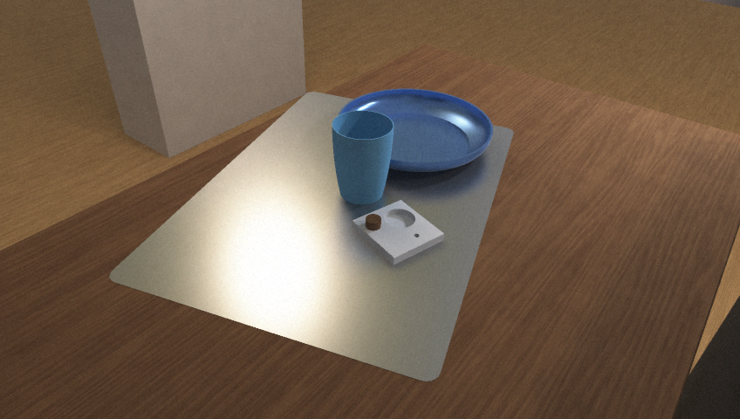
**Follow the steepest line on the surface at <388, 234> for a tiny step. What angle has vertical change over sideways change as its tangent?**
0°

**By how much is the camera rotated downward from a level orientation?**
37°

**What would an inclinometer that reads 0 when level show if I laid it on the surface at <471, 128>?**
29°

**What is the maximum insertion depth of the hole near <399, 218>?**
0.3 inches

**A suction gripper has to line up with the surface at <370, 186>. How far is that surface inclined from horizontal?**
82°

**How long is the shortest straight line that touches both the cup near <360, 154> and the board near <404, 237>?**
1.0 inches

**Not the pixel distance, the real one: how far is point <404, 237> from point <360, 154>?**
4.5 inches

